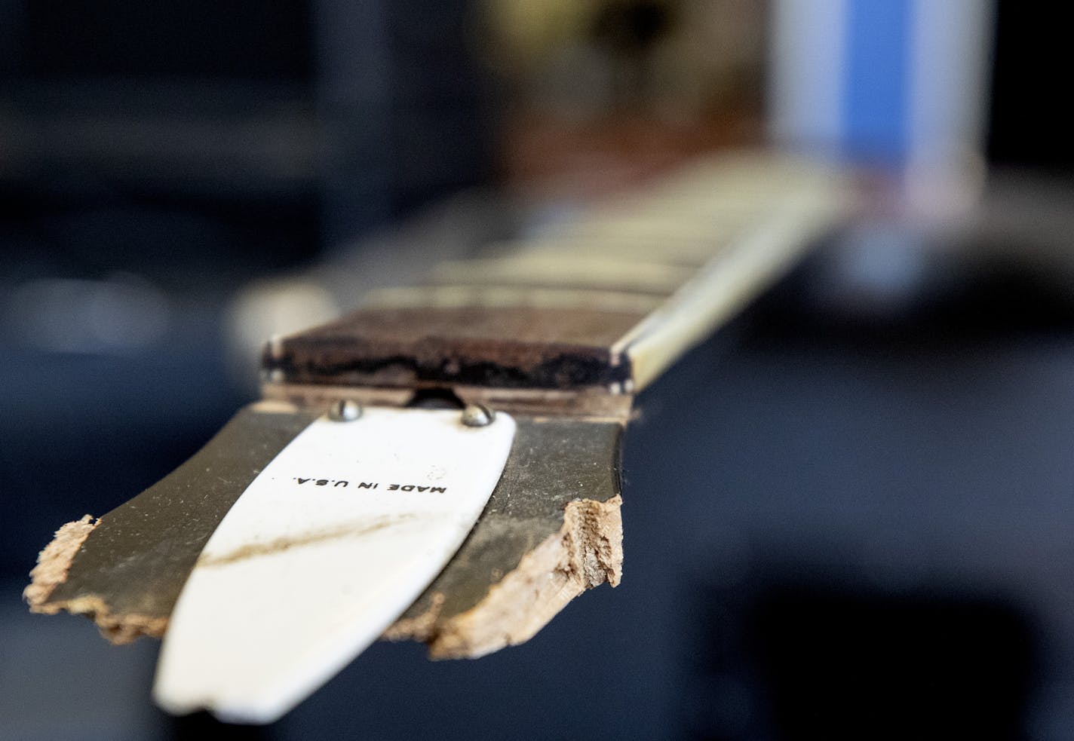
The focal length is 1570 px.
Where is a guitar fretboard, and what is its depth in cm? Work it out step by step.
Position in the image: (582, 291)
Endpoints: (277, 381), (848, 201)
Size in the image = √((848 − 277)² + (381 − 201)²) = 599 px
True size ≈ 11.0 cm
Distance from the camera = focal length × true size ÷ size in the image = 1570 × 11.0 ÷ 599 = 28.8 cm
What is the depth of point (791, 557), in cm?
30.1
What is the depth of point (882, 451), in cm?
30.1
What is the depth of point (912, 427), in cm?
30.8
